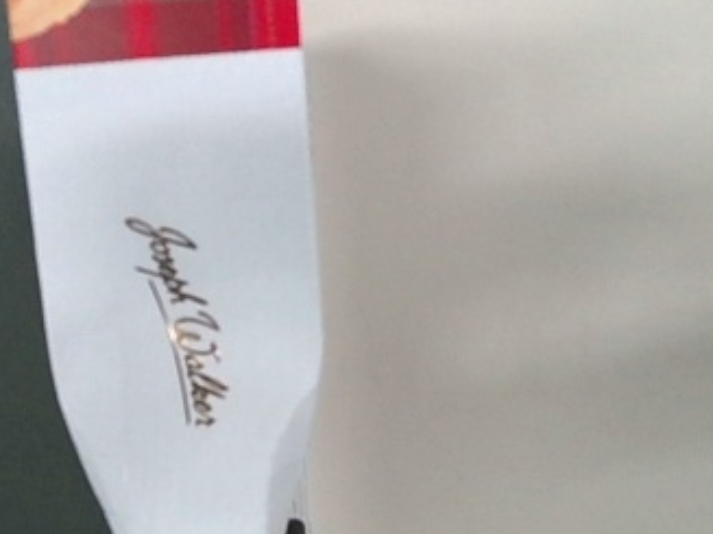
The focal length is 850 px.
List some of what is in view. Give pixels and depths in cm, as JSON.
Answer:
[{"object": "tray", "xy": [620, 251], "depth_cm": 28.6}, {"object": "red cookie box", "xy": [166, 275], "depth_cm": 10.9}]

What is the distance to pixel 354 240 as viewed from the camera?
280 millimetres

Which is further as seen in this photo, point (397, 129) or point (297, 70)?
point (397, 129)

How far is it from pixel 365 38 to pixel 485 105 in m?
0.04

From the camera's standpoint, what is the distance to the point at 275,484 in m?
0.12

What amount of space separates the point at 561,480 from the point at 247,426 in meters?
0.21

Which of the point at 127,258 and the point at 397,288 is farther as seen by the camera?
the point at 397,288

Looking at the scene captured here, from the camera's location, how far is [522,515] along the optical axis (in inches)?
11.64

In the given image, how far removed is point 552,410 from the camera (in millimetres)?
292

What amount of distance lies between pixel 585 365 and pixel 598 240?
42mm

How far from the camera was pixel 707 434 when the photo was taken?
0.29 metres

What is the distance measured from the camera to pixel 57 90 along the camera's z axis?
4.14 inches

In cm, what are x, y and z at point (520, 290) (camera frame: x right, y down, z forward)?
(5.4, 0.8, 28.8)

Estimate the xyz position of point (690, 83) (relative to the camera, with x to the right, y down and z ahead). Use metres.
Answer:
(0.103, -0.057, 0.275)

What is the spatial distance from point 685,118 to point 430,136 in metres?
0.08

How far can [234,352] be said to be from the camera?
0.365ft

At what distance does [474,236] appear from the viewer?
0.28 metres

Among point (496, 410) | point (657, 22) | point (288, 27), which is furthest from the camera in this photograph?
point (496, 410)
